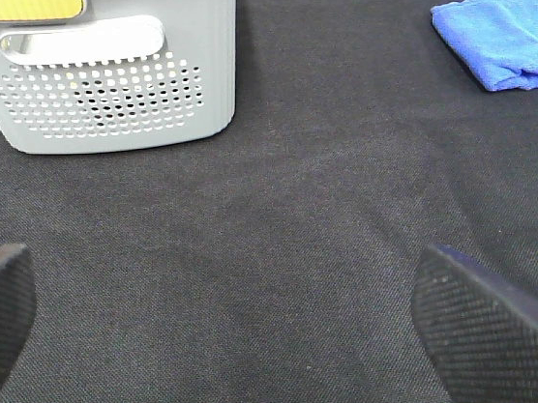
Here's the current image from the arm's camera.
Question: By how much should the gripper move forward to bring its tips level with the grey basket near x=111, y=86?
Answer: ~258 mm

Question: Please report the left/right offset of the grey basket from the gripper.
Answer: left by 84 mm

